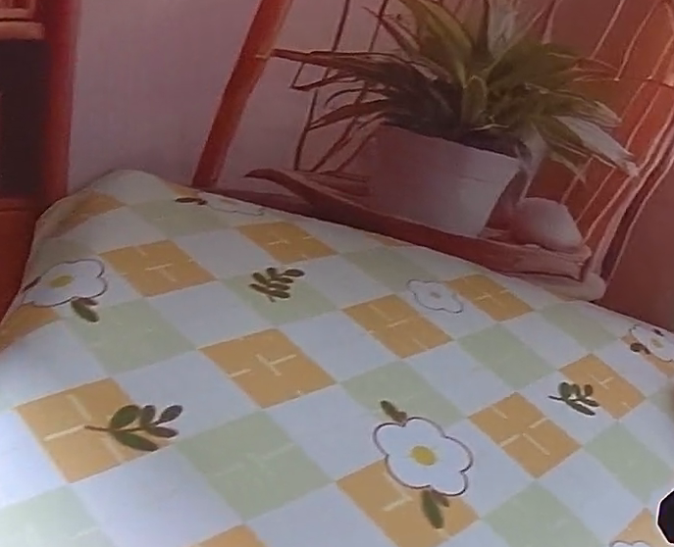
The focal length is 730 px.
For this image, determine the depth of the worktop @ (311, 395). 39.7 cm
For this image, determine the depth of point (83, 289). 42.2 cm
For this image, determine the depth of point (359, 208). 66.2 cm
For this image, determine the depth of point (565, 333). 55.1 cm
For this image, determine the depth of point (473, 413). 42.9 cm
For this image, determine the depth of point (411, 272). 55.5 cm
